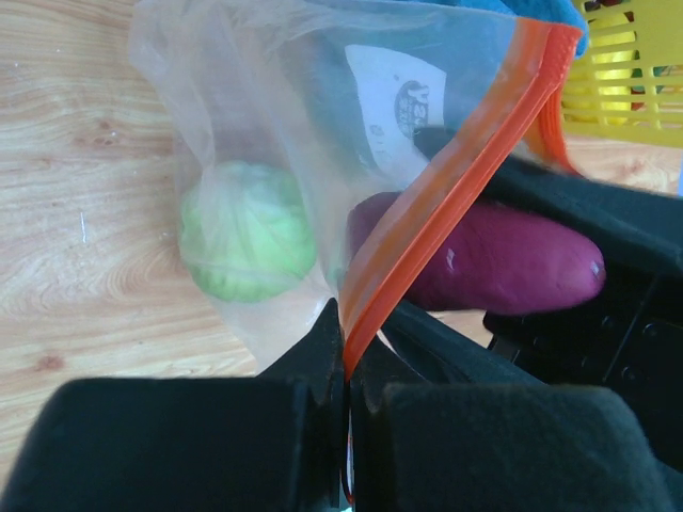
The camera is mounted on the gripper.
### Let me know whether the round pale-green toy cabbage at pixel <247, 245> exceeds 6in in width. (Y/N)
N

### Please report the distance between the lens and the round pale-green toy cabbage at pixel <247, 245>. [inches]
13.0in.

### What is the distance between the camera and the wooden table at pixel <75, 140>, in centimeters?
About 27.9cm from the camera.

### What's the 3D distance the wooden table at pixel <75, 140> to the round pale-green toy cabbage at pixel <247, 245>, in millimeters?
I'd say 136mm.

